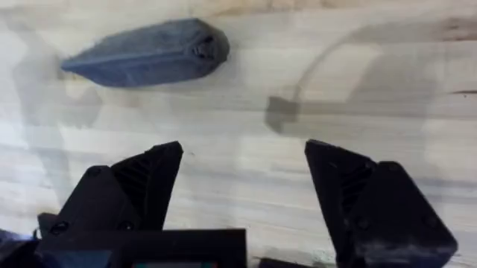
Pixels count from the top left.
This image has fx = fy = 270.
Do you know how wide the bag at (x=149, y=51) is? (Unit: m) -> About 0.094 m.
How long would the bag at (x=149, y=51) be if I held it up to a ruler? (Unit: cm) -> 23.8 cm, roughly.
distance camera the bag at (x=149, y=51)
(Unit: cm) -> 35.1 cm, roughly.
